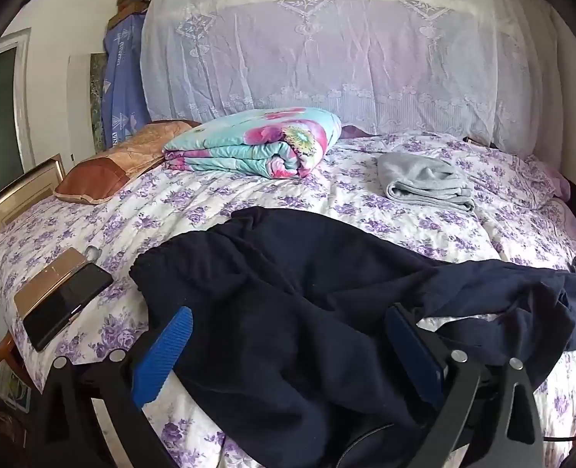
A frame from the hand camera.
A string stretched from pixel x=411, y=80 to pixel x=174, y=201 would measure 81.6 centimetres.
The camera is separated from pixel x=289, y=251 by 29.1 centimetres.
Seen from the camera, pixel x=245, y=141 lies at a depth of 51.9 centimetres.
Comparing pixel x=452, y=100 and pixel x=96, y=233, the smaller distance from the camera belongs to pixel x=96, y=233.
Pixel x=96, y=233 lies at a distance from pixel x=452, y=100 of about 104.9 centimetres.
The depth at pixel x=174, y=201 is 43.2 centimetres.
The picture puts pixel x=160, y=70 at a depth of 75.3 centimetres.
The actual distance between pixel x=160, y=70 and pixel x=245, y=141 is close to 73.8 centimetres.
